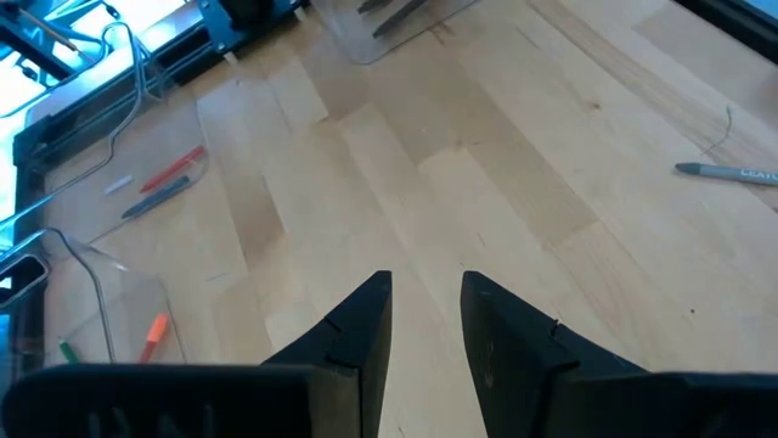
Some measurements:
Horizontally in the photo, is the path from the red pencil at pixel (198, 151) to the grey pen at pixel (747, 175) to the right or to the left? Right.
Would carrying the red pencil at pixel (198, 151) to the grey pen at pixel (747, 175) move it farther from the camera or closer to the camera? Closer.
